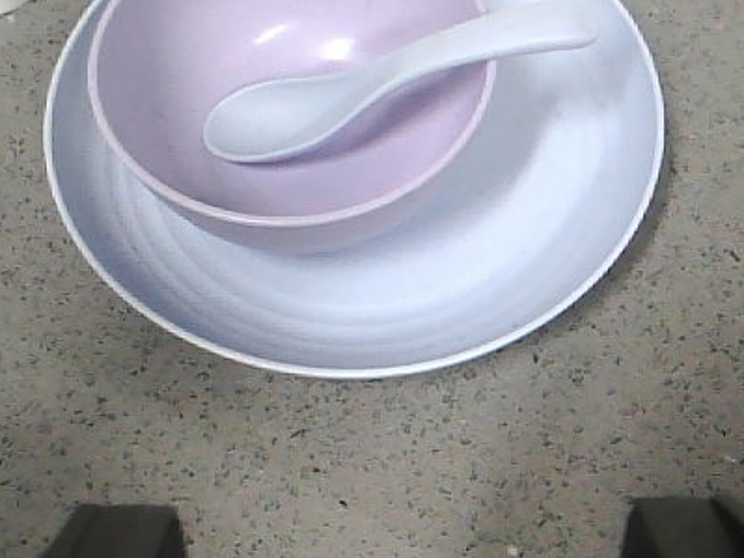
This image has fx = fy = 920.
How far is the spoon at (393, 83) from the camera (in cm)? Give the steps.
Actual size ≈ 15.4 cm
Endpoints: (203, 141), (600, 22)
Apparent size = √((600 - 203)² + (141 - 22)²) = 414 px
Depth = focal length × actual size / apparent size = 920 × 15.4 / 414 = 34.2 cm
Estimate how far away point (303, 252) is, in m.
0.306
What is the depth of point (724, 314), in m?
0.332
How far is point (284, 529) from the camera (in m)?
0.298
